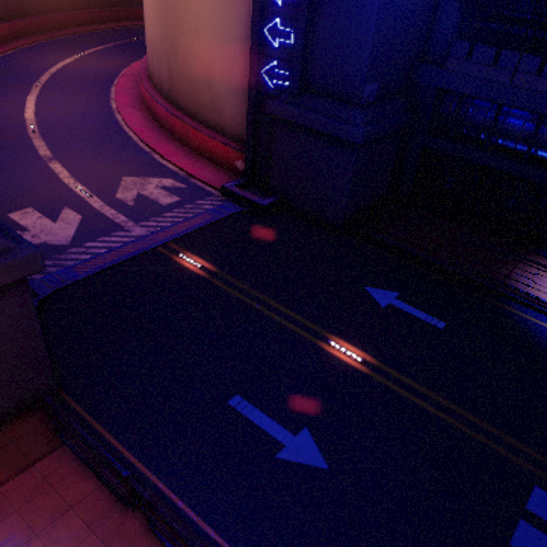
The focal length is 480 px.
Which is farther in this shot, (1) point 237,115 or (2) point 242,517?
(1) point 237,115

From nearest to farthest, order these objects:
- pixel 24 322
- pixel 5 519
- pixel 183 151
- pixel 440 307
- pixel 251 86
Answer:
1. pixel 5 519
2. pixel 24 322
3. pixel 440 307
4. pixel 251 86
5. pixel 183 151

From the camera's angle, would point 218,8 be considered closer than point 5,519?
No

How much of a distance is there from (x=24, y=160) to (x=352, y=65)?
15311 mm

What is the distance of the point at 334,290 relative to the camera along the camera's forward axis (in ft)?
53.3

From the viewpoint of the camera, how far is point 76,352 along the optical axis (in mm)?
12834

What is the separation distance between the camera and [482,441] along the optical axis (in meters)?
11.4

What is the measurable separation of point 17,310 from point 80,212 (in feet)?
33.6

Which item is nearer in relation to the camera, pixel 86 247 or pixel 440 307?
pixel 440 307

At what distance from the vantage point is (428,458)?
35.8ft

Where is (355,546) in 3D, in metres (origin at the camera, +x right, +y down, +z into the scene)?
(1.61, 5.35, 9.07)

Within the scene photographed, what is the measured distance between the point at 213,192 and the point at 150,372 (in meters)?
11.1

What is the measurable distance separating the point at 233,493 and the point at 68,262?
399 inches

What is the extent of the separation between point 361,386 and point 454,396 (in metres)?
2.48

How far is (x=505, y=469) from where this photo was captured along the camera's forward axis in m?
10.8

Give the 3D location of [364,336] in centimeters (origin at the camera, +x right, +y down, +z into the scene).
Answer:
(276, 193, 1440)

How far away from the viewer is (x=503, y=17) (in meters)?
19.1

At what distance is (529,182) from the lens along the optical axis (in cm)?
1906

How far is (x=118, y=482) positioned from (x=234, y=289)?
25.7 ft

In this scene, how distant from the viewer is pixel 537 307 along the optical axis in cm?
1616

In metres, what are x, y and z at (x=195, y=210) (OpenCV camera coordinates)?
(-3.18, -2.51, 20.18)

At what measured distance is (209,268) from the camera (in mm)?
16731

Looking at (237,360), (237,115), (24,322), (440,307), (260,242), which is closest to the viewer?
(24,322)
